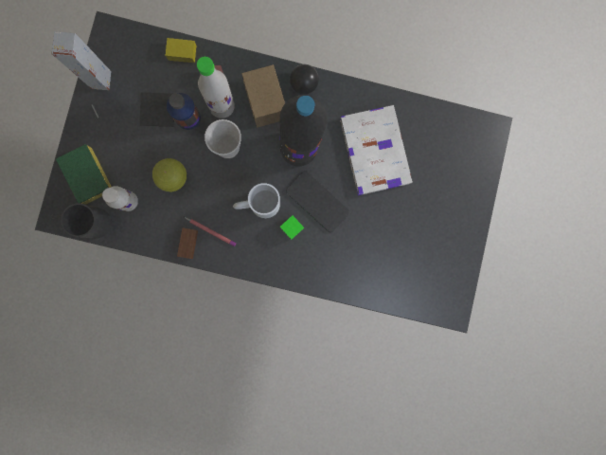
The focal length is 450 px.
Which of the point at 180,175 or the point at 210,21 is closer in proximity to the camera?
the point at 180,175

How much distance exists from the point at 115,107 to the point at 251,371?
1017 mm

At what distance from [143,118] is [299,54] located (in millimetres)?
852

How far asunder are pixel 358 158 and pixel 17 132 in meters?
1.322

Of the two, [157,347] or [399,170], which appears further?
[157,347]

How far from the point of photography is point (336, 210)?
1.050 metres

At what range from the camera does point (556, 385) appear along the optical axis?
1678mm

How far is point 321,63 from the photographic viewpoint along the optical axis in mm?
1707

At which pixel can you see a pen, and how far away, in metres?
[211,231], 1.032 metres

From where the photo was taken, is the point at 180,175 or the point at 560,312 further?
the point at 560,312

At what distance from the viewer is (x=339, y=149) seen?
3.501ft

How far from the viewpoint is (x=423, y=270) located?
1060 mm

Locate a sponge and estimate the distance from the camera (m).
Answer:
(83, 174), 1.004 m

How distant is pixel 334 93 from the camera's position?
1.074 m

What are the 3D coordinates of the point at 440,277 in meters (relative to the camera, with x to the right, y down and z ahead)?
(0.325, 0.117, 1.061)

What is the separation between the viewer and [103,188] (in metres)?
1.004

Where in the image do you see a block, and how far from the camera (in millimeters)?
(187, 243), 1016 millimeters

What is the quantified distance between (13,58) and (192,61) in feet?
3.378

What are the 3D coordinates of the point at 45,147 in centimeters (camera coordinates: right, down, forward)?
(-93.7, -29.2, 163.9)

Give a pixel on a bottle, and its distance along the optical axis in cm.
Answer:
[120,198], 94.8 cm

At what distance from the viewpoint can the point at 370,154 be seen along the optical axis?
1048 millimetres
